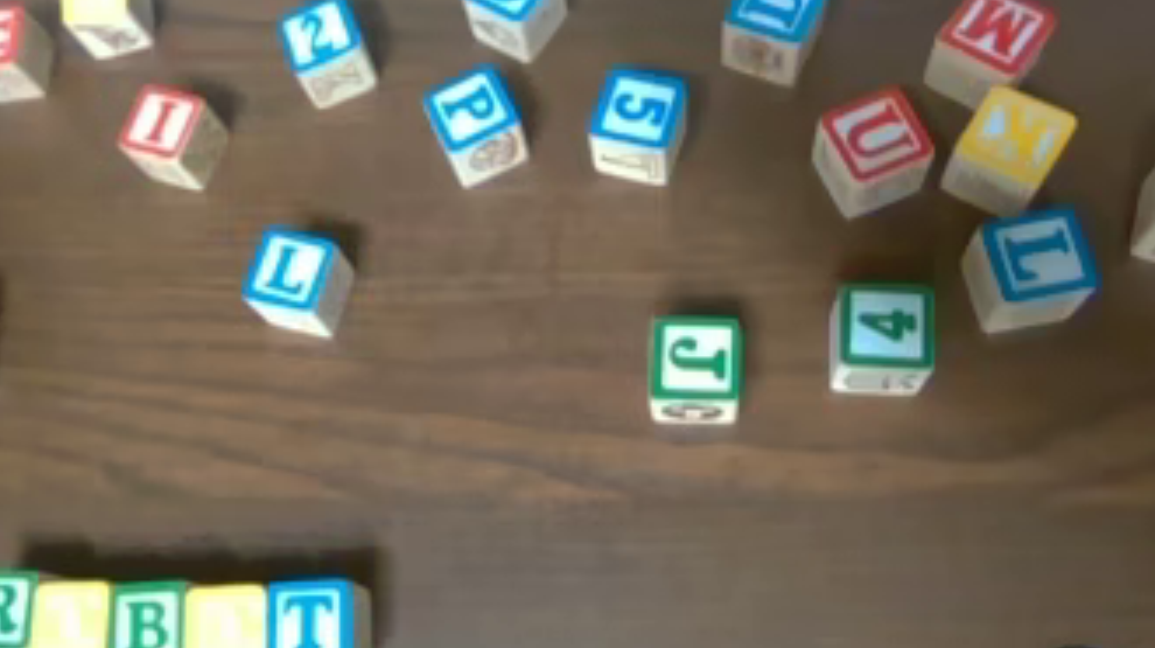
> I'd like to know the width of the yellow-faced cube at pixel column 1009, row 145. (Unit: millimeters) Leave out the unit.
30
